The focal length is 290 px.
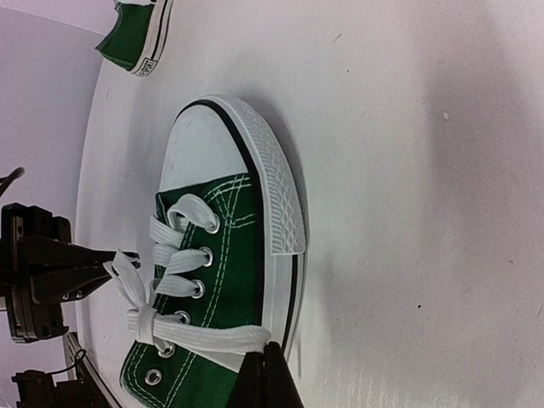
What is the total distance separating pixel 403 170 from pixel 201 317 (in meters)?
0.12

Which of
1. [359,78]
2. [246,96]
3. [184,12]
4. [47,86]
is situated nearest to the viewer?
[359,78]

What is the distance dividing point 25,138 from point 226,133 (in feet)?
2.06

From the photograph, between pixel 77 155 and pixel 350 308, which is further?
pixel 77 155

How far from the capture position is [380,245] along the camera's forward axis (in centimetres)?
11.7

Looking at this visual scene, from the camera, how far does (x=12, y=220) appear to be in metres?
0.16

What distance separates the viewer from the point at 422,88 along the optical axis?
0.351 ft

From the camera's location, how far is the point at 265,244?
12.8cm

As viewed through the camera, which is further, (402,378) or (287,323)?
(287,323)

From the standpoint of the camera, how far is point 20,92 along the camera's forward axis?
472 mm

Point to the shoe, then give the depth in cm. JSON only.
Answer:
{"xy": [222, 246], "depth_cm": 13.4}

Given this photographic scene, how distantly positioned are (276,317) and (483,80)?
13.8 centimetres

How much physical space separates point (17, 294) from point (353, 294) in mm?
211

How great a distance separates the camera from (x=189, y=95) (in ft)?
0.78

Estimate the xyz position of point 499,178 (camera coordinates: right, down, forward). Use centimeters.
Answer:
(8.6, -1.0, 8.4)

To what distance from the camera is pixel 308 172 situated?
146mm

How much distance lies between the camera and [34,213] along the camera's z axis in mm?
182

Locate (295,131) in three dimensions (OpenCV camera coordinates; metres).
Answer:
(0.016, -0.039, 0.154)
